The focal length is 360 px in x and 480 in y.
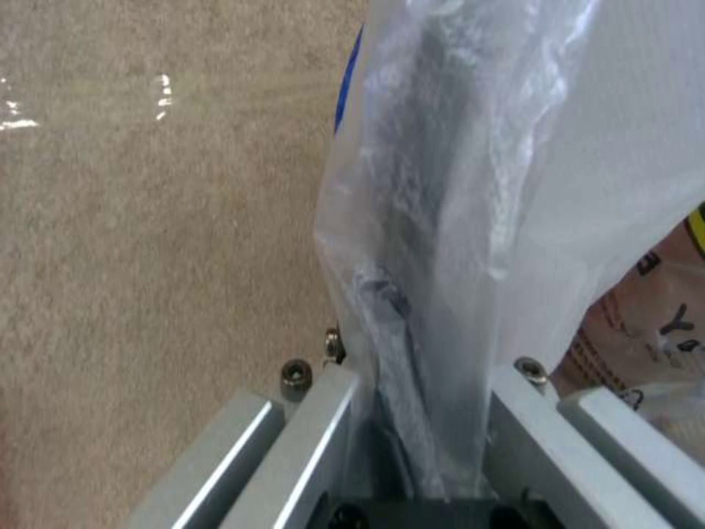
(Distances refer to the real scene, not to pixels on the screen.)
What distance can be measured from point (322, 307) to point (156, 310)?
0.503 ft

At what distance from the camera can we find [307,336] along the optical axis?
343 millimetres

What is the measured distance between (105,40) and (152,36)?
0.046m

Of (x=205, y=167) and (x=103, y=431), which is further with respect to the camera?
(x=205, y=167)

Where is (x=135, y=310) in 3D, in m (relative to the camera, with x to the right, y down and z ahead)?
(-0.200, 0.035, 0.326)

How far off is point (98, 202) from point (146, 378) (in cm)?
13.7

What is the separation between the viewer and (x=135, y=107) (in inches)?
14.24

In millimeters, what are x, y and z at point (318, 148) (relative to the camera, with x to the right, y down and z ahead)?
(-37, -89, 380)

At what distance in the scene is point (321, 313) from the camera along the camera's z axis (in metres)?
0.349

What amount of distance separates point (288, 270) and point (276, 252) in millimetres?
19

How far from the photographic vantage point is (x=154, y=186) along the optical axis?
0.349 meters

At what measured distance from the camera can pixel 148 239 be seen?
0.339 m

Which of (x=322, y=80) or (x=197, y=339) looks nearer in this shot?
(x=197, y=339)

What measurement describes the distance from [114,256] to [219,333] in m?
0.114

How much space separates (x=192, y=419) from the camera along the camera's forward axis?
316 mm

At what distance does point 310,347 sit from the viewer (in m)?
0.341

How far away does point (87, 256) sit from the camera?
33.0 centimetres

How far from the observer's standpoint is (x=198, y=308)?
0.334 meters

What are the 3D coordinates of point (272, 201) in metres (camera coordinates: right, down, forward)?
(-0.081, -0.044, 0.363)

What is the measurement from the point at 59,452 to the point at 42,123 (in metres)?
0.234
